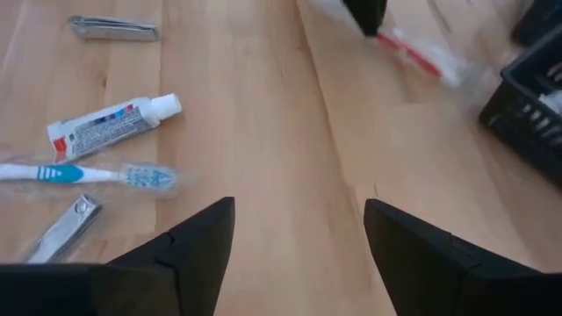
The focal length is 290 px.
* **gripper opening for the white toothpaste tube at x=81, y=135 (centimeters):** 2.7
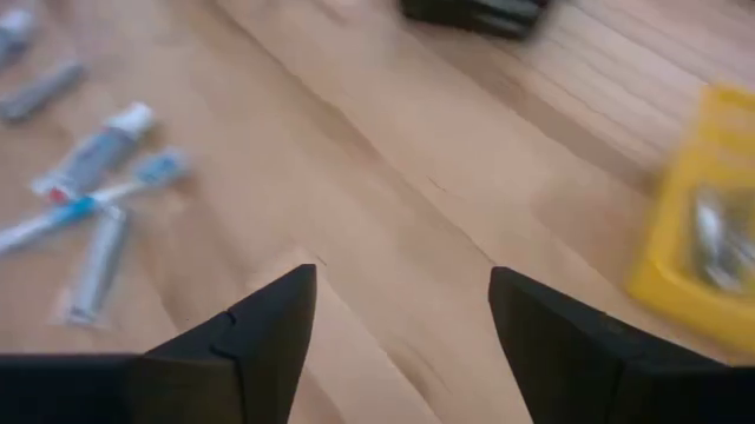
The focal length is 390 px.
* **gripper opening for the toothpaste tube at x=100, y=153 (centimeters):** 2.9
